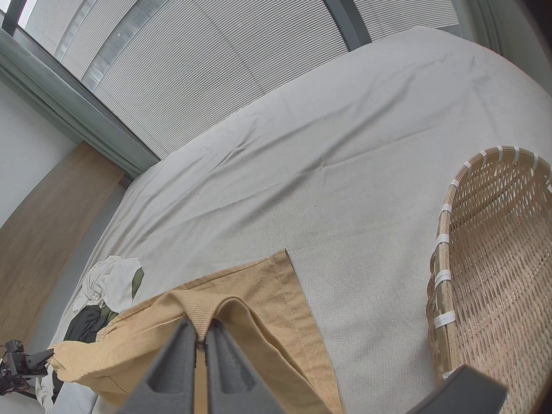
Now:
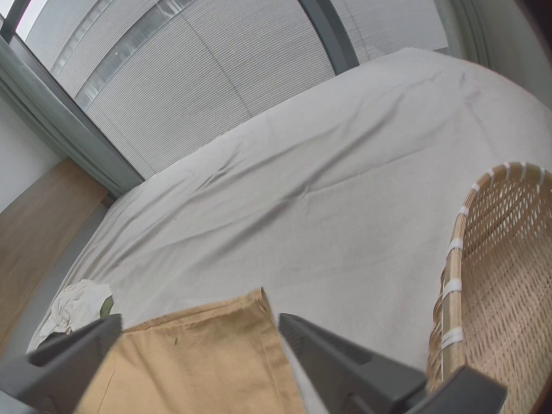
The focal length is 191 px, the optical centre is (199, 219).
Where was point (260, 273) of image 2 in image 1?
[283, 238]
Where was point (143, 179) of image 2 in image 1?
[159, 158]
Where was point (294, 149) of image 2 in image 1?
[310, 125]
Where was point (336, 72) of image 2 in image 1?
[349, 48]
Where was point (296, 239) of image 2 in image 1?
[314, 207]
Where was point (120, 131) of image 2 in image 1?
[133, 113]
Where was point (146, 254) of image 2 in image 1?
[173, 227]
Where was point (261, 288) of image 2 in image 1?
[284, 250]
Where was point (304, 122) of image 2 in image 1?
[319, 99]
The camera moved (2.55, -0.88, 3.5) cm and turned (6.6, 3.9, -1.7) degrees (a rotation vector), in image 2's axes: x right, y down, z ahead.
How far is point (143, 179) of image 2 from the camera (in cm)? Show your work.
Same point in image 1: (159, 158)
Lens distortion: small
Without the rotation = (159, 158) rotated by (-6.6, -3.9, 1.7) degrees = (148, 179)
Shift in x = 148 - 143 = 5 px, too small to triangulate
Depth ~ 130.1 cm
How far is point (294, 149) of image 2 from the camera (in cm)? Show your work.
Same point in image 1: (310, 125)
Lens distortion: too large to triangulate
Depth ~ 39.7 cm
